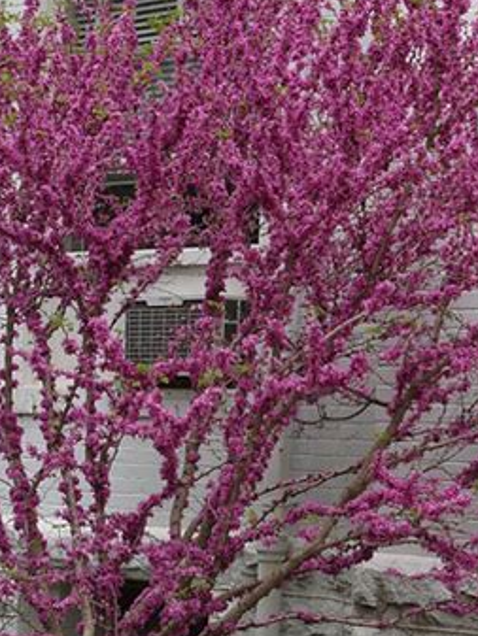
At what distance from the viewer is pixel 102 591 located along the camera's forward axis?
439 cm

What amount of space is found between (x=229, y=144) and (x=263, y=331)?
60cm

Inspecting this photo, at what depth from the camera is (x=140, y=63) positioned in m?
5.34

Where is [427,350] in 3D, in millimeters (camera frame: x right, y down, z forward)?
(574, 98, 4187)

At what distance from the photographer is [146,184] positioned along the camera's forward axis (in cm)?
422

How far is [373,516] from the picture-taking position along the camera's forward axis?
395 centimetres

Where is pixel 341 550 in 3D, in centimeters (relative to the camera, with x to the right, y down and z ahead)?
(33, 74, 441)

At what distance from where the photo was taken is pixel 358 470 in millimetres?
4505

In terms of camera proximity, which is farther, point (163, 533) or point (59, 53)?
point (163, 533)

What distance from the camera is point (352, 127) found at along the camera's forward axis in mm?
4157

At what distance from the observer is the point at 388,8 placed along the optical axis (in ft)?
14.8

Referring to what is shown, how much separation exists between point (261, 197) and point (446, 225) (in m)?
0.57

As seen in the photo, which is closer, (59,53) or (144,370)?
(144,370)

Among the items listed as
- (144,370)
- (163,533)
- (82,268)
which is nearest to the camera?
(144,370)

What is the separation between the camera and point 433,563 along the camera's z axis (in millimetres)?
5505

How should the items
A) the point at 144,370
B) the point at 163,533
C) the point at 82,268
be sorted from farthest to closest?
the point at 163,533 > the point at 82,268 > the point at 144,370

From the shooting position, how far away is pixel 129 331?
6.79 meters

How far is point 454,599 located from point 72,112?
6.67ft

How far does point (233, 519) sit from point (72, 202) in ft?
3.58

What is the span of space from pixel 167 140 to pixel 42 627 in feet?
5.44

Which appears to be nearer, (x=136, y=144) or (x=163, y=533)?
(x=136, y=144)

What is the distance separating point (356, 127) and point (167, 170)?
61 centimetres

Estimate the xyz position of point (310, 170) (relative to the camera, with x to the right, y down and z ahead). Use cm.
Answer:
(21, -44, 412)
